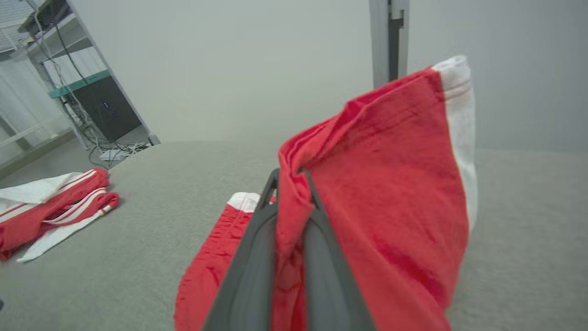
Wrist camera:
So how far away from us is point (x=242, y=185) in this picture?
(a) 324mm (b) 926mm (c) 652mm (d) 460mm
(a)
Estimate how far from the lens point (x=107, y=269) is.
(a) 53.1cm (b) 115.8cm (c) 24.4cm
(c)
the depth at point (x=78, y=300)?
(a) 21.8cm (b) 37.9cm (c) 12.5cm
(a)
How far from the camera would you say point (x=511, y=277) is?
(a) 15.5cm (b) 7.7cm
(a)
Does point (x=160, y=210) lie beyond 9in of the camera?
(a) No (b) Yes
(b)
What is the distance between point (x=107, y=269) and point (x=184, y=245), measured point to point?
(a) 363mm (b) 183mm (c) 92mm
(c)
